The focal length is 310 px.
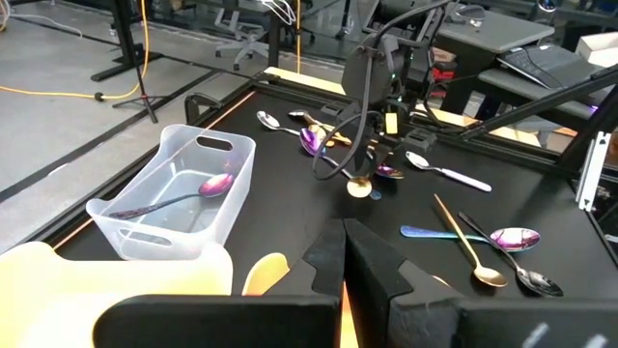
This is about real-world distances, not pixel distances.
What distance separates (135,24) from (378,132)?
3739 millimetres

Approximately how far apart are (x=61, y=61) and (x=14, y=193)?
1736mm

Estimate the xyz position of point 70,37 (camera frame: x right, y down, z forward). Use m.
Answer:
(-2.385, -1.383, 3.061)

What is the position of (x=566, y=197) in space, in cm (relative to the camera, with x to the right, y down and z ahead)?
(48.6, 3.9, 59.1)

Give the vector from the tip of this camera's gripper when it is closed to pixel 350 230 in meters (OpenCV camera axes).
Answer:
(0.001, -0.003, -0.016)

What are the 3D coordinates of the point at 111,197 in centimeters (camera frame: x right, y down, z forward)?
(-27.8, 2.9, 43.1)

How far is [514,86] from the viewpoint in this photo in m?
0.874

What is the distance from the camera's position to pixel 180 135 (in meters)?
0.470

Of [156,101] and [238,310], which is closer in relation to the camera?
[238,310]

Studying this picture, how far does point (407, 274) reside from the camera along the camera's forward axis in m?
0.067

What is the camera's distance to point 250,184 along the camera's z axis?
19.95 inches

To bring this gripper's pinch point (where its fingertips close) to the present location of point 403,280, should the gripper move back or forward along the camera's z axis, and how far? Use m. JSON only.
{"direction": "back", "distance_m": 0.046}

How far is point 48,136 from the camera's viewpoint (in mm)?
1841

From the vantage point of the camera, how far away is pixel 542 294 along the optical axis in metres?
0.398

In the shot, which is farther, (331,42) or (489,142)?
(331,42)

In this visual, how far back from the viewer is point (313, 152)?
0.585m

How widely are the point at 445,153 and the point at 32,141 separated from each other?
2210 mm

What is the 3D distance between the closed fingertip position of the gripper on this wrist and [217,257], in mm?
227

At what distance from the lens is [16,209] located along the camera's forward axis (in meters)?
1.411

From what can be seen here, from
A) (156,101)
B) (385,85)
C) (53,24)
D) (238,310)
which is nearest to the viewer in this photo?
(238,310)

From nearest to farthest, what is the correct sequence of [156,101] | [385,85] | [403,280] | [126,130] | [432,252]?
[403,280]
[385,85]
[432,252]
[126,130]
[156,101]

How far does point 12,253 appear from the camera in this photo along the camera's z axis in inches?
10.83

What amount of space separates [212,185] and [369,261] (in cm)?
41.5

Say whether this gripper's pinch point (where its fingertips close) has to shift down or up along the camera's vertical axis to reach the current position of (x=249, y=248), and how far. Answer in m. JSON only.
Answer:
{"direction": "down", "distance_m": 0.075}

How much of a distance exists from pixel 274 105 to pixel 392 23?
40.5 centimetres

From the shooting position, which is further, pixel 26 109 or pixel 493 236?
pixel 26 109

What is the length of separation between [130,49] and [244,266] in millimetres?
2948
